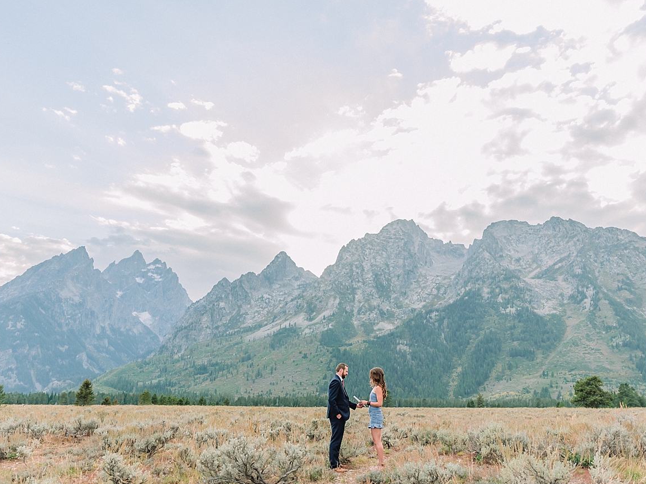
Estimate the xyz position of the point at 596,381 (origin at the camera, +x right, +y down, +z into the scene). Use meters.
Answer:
(40.63, 20.97, 51.07)

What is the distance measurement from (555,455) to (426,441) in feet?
22.3

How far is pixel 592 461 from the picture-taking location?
8.26 metres

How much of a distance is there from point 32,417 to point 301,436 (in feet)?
42.8

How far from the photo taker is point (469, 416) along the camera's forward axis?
2300 centimetres

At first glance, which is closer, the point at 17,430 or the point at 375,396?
the point at 375,396

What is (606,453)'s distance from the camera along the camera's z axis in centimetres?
943

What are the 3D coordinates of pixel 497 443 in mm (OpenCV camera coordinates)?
(5301, 6132, 10590)

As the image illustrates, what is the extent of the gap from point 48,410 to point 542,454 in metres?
28.9

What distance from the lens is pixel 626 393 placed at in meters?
67.2

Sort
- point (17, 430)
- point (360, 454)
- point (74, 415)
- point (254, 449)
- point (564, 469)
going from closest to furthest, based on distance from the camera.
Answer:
1. point (564, 469)
2. point (254, 449)
3. point (360, 454)
4. point (17, 430)
5. point (74, 415)

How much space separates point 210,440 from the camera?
12336mm

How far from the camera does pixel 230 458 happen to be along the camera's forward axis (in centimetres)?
817

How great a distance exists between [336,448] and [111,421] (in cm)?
1251

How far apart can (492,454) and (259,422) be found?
10.6 m

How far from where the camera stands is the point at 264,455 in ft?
27.3

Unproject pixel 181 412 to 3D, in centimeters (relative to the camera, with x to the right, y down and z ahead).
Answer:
(-913, 1134, 2422)

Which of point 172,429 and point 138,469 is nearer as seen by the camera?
point 138,469

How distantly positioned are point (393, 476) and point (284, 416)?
14.0 m

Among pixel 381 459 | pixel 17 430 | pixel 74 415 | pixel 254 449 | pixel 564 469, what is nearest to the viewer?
pixel 564 469

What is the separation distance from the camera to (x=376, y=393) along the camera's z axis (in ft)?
37.0

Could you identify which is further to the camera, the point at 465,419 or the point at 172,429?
the point at 465,419

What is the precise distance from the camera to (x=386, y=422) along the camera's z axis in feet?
59.3
